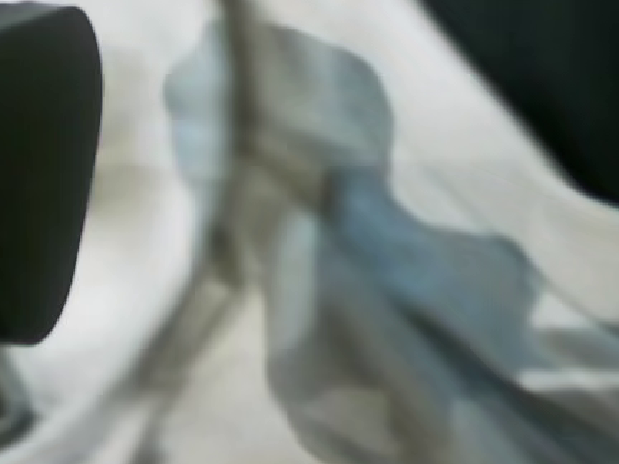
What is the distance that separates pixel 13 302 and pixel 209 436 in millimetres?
97

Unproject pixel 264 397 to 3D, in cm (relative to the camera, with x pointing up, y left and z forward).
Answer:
(-3.1, 0.8, 15.7)

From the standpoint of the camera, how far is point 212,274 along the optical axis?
14.8 centimetres

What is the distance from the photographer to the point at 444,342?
0.13 m

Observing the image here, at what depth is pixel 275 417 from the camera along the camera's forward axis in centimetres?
15.7

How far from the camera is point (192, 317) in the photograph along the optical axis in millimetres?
154

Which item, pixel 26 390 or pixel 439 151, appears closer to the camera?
pixel 439 151

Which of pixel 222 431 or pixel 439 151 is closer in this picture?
pixel 439 151

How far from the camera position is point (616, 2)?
0.10 metres

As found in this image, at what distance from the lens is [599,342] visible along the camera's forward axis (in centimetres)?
11.9

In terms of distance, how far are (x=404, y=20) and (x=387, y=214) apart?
0.03 metres

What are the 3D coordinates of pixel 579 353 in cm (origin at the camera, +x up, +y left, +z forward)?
(-1.8, -4.2, 12.1)

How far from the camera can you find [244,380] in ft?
0.52

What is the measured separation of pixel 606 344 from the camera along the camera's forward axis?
11.8 cm

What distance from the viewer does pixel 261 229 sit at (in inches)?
5.54

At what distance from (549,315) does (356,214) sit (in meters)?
0.04

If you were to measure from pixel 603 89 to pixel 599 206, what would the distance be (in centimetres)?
1.8

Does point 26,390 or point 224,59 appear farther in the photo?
point 26,390

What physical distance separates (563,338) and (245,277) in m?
0.06

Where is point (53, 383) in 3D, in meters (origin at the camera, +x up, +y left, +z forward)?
(-0.030, 0.052, 0.172)

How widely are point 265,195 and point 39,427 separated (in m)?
0.08
